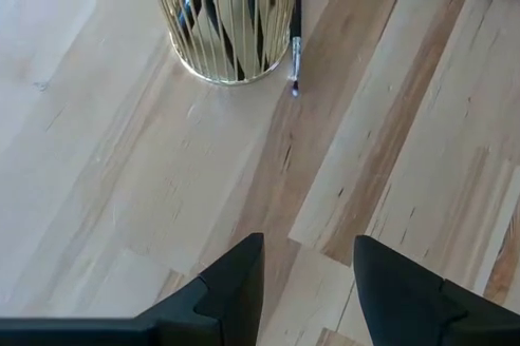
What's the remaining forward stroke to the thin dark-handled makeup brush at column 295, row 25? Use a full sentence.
The forward distance from the fingertips along the gripper's pointing direction to the thin dark-handled makeup brush at column 295, row 25 is 15.7 centimeters.
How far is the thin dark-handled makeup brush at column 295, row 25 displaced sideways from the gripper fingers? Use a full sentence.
For the fingers to line up with the thin dark-handled makeup brush at column 295, row 25, the hand should shift 0.4 centimeters left.
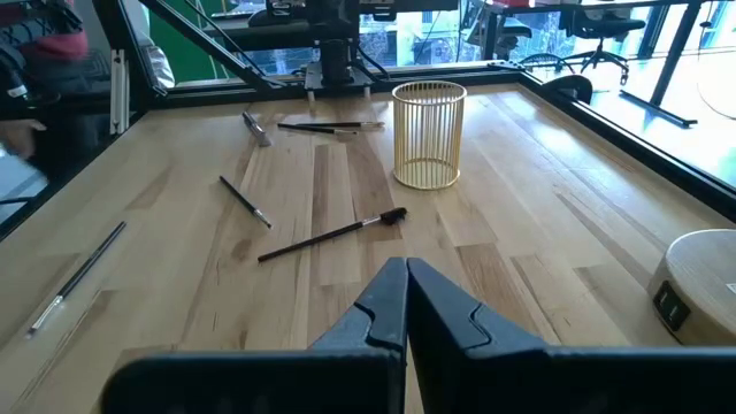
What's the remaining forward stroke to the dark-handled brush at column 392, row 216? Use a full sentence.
The forward distance from the fingertips along the gripper's pointing direction to the dark-handled brush at column 392, row 216 is 25.2 centimeters.
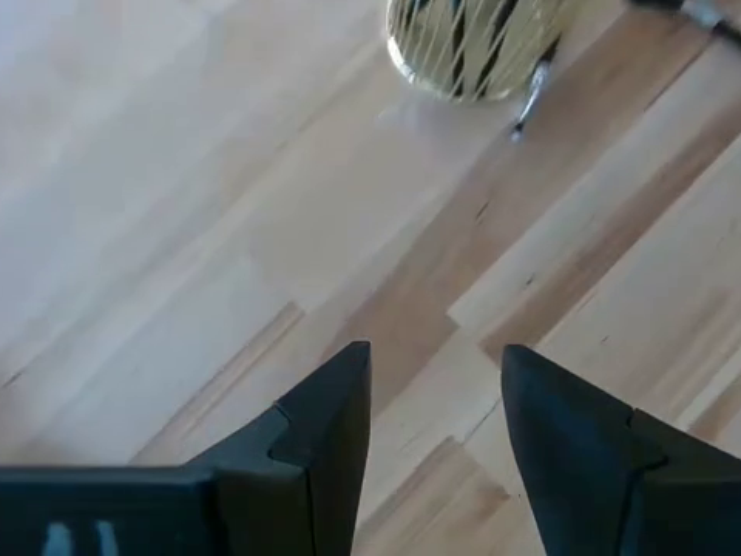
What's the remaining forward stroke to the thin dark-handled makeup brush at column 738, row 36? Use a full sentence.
The forward distance from the fingertips along the gripper's pointing direction to the thin dark-handled makeup brush at column 738, row 36 is 18.9 centimeters.
